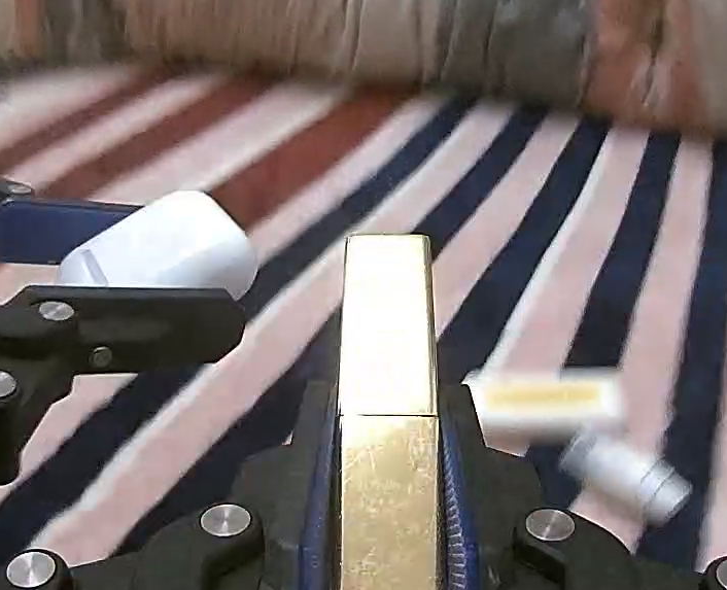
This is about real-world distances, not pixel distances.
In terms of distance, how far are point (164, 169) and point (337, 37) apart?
0.24 m

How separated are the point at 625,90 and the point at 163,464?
52.5cm

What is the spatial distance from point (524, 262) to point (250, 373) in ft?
0.65

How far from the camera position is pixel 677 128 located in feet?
1.85

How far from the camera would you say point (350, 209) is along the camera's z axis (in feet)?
1.59

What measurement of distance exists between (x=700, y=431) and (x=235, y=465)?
240 mm

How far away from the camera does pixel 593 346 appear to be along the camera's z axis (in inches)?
13.99

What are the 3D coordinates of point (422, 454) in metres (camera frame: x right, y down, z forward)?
(0.010, 0.029, 0.111)

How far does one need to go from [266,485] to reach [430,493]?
0.03 metres

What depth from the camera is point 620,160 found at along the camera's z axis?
53.8 cm

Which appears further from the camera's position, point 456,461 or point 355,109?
point 355,109

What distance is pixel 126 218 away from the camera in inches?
6.34

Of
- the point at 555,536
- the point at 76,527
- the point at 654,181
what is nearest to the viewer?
the point at 555,536

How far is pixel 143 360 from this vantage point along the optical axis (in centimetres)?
13.2

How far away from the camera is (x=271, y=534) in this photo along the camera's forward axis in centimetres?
8.2

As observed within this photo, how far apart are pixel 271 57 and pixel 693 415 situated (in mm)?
579

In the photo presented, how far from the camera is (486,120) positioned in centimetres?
60.8

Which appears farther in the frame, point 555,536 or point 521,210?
point 521,210

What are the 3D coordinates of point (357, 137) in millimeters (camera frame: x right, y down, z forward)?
(-6, -148, 584)

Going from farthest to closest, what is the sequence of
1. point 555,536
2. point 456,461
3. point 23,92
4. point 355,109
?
1. point 23,92
2. point 355,109
3. point 456,461
4. point 555,536

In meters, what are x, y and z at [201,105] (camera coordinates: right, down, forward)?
(-0.177, -0.203, 0.650)

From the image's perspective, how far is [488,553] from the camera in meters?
0.08

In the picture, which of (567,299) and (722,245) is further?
(722,245)
